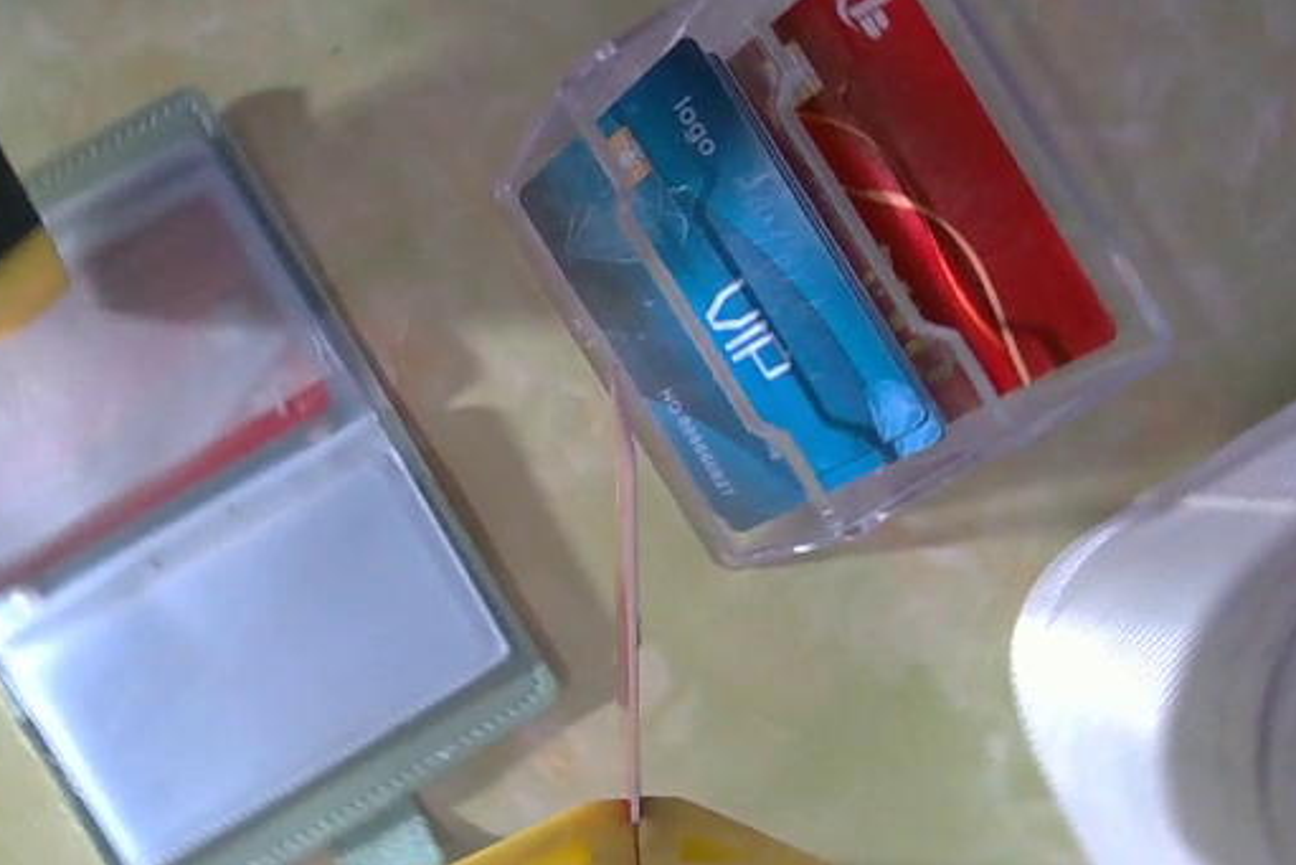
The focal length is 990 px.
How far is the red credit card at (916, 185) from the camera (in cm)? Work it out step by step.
True size ≈ 2.7 cm
Edges: (864, 218), (1000, 134)
Size in pixels = √((1000 - 864)² + (218 - 134)²) = 160 px
Distance = focal length · true size / size in pixels = 990 · 2.7 / 160 = 16.7 cm
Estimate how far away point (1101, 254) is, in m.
0.172
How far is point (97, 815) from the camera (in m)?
0.212
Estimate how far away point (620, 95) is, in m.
0.194
